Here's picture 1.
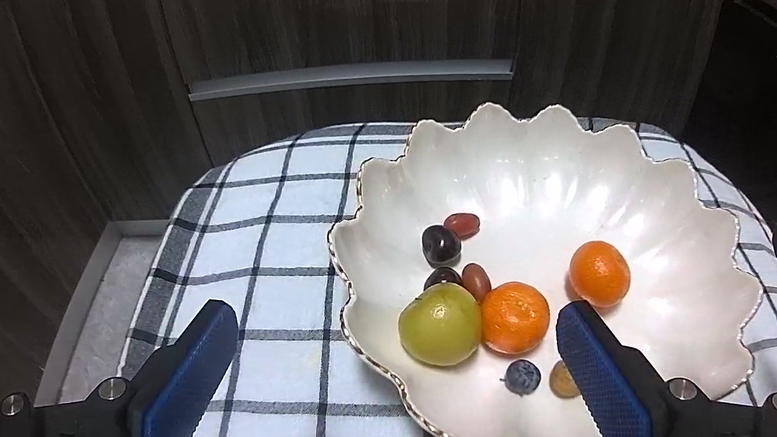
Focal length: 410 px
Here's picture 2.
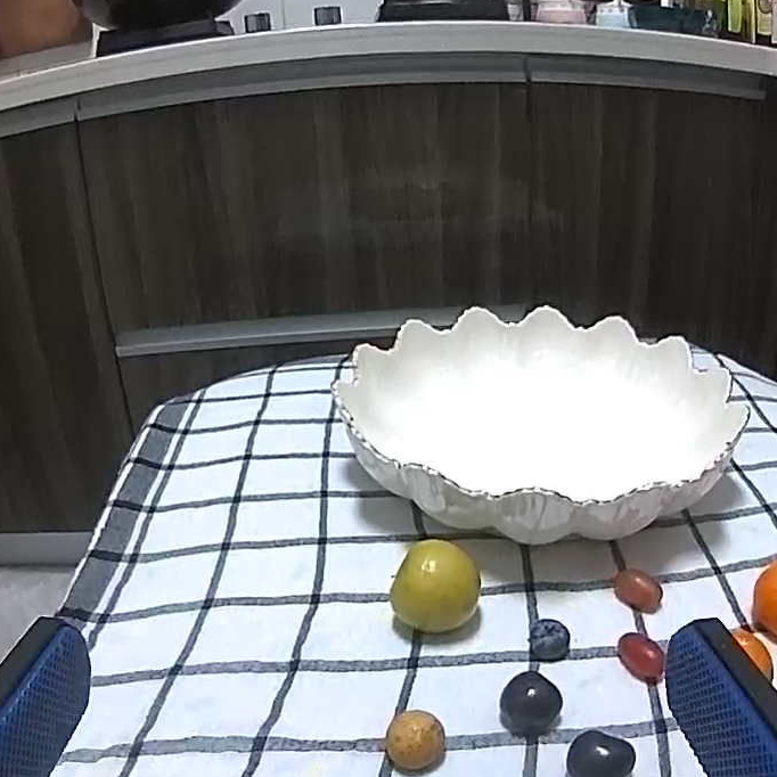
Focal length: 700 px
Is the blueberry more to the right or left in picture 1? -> right
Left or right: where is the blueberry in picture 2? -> right
